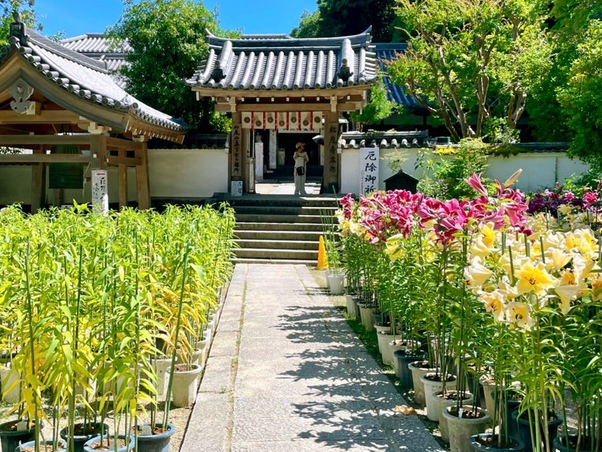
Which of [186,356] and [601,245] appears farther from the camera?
[186,356]

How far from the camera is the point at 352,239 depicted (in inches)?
262

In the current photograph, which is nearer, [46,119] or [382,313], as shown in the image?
[382,313]

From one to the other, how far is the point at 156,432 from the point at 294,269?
24.3 feet

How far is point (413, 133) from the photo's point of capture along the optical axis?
13251 mm

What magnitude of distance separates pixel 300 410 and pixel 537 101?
43.6 feet

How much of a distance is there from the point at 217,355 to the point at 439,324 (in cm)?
227

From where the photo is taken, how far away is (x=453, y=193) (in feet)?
37.6

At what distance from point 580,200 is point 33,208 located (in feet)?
37.7

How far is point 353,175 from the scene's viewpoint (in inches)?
523

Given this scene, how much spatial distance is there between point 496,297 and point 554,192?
497 cm

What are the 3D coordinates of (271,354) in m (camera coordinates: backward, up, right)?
(-5.10, -1.16, -0.27)

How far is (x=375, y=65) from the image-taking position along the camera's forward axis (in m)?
14.5

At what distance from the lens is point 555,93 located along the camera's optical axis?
13821 millimetres

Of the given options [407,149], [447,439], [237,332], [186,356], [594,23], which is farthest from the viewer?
[407,149]

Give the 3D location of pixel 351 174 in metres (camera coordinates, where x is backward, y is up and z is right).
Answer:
(-13.30, 1.24, 1.19)

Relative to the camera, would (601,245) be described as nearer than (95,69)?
Yes

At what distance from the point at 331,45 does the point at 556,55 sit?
578 centimetres

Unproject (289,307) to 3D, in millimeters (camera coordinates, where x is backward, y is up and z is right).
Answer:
(-7144, -1025, -154)

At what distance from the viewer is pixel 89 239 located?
421 centimetres

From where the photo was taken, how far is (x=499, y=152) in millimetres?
12472

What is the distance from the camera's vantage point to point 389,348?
192 inches

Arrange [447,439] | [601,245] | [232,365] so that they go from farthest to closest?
[232,365] > [447,439] > [601,245]
